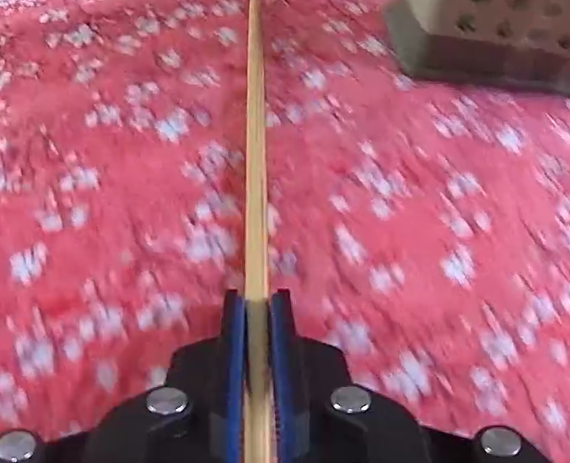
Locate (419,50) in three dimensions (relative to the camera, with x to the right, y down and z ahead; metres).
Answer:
(0.058, -0.076, 0.191)

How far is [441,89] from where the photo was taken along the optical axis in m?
0.195

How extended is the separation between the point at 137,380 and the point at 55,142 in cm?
9.1

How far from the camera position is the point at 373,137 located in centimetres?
17.3

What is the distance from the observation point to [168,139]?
16.3 centimetres

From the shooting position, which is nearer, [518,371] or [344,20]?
[518,371]

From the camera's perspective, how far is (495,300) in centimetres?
14.2

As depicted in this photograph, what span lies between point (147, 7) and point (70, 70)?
0.053 metres

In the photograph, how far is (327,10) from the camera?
0.713ft

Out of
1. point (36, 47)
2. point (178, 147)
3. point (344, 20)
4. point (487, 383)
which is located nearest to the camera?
point (487, 383)

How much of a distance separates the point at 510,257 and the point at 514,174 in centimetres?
3.9

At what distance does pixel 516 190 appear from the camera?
0.167 m

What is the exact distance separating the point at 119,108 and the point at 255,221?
0.242 feet

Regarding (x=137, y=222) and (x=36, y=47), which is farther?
(x=36, y=47)

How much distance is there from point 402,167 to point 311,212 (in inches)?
1.56

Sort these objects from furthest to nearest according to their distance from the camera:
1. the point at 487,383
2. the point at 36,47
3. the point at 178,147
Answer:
the point at 36,47 > the point at 178,147 > the point at 487,383

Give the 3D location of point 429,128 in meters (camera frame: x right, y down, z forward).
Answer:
(0.056, -0.039, 0.180)

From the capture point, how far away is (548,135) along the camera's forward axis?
7.42 inches

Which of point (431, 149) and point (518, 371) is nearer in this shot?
point (518, 371)

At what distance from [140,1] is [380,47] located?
11.6cm

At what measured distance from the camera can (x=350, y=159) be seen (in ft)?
0.546

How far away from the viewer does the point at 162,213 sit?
0.481ft

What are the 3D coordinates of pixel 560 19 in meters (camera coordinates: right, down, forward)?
(0.122, -0.088, 0.173)
